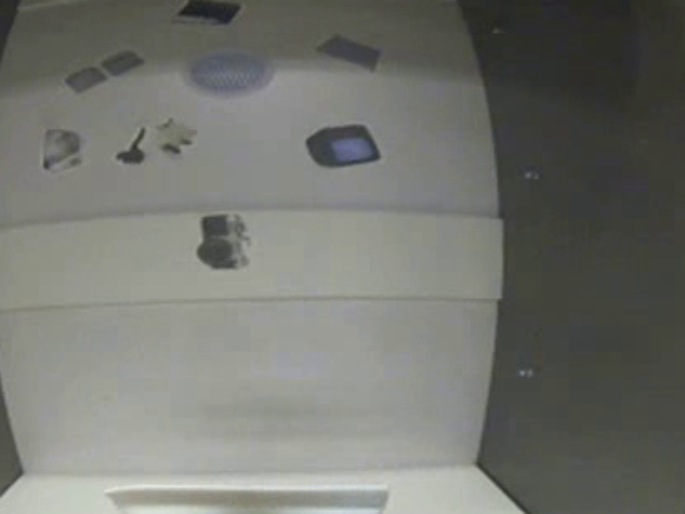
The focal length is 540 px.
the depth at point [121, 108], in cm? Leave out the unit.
40.9
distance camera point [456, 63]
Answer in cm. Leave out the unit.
44.0
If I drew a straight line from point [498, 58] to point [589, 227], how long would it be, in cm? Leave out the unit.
20.5
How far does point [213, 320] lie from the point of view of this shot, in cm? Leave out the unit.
40.1
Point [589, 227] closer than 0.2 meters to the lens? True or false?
False.
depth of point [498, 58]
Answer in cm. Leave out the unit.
41.1
